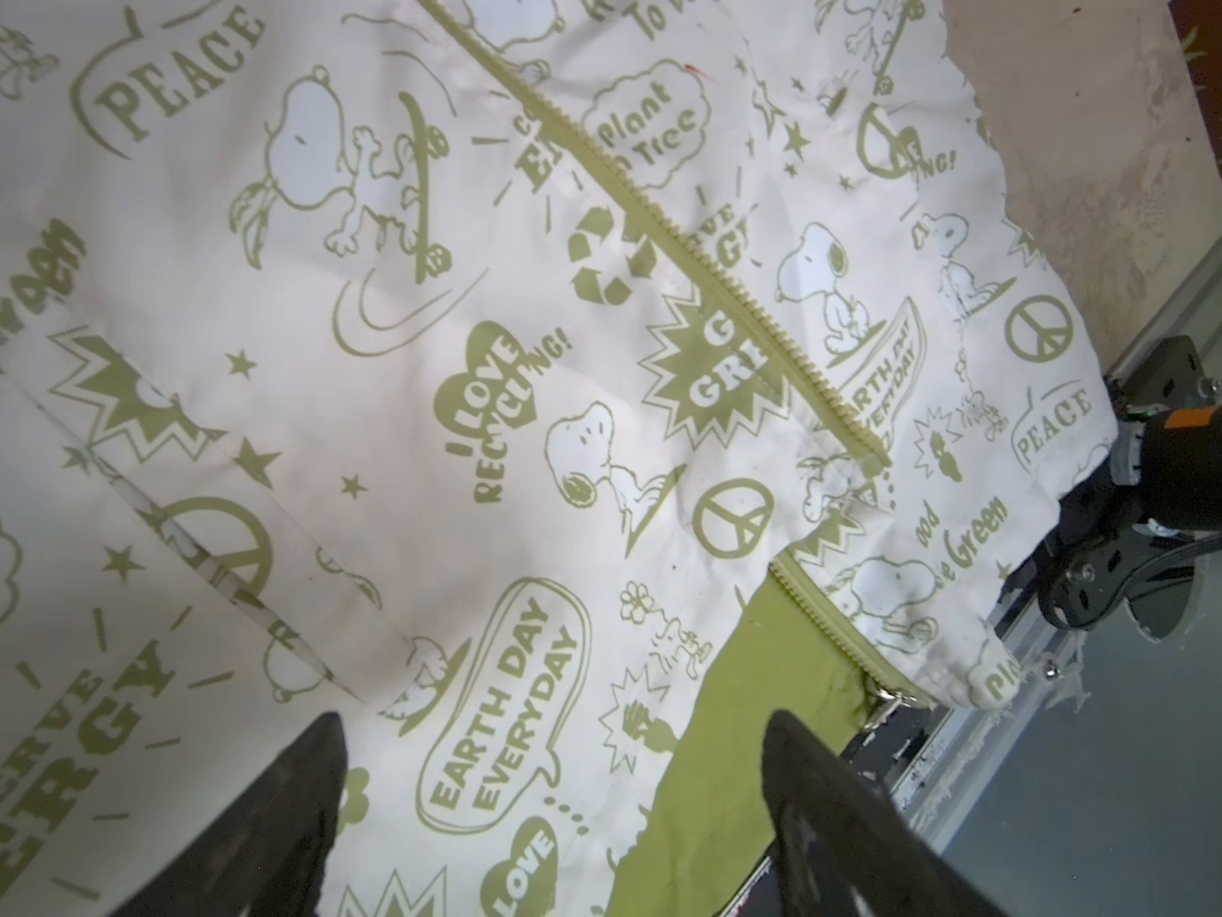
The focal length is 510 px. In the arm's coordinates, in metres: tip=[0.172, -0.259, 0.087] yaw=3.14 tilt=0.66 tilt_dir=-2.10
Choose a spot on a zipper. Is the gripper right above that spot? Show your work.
Zipper: pixel (698, 261)
Spot straight below the gripper: (476, 647)
Offset right in the image ≈ 0.071 m
Offset up in the image ≈ 0.117 m
Image right, in the arm's axes = (cos(yaw), sin(yaw)) = (cos(3.14), sin(3.14)) = (-1.000, 0.002)
Image up, in the arm's axes = (-sin(yaw), cos(yaw)) = (-0.002, -1.000)
Move = offset right × image right + offset up × image up = 0.071 × (-1.000, 0.002) + 0.117 × (-0.002, -1.000) = (-0.071, -0.117) m
New position = tip + move = (0.172, -0.259) + (-0.071, -0.117) = (0.101, -0.376) m
Distance to move = √((-0.071)² + (-0.117)²) = 0.137 m
Lined up (within 0.02 m)? 0.137 ≥ 0.02, so no
